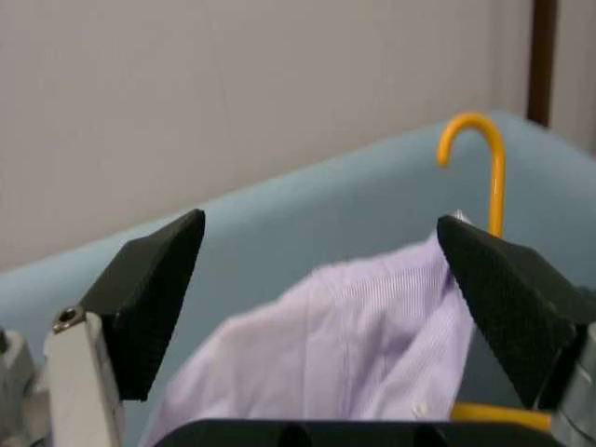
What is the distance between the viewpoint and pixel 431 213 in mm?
685

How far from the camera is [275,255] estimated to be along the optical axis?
2.030 ft

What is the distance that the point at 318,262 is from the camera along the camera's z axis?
644 millimetres

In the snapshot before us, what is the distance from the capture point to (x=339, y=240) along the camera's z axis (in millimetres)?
645
